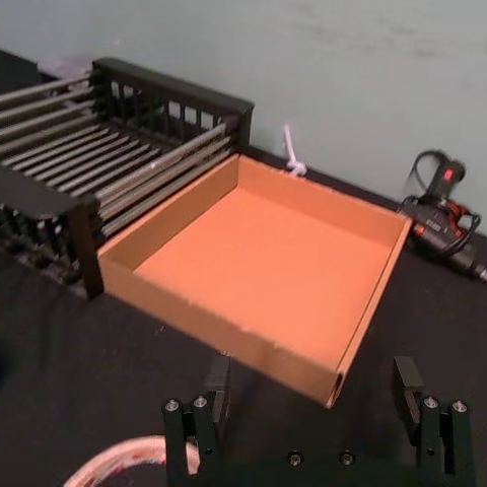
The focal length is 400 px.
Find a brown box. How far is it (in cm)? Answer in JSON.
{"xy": [268, 264], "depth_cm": 36.3}
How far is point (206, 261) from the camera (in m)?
0.355
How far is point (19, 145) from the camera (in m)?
0.414
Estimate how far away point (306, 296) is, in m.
0.339
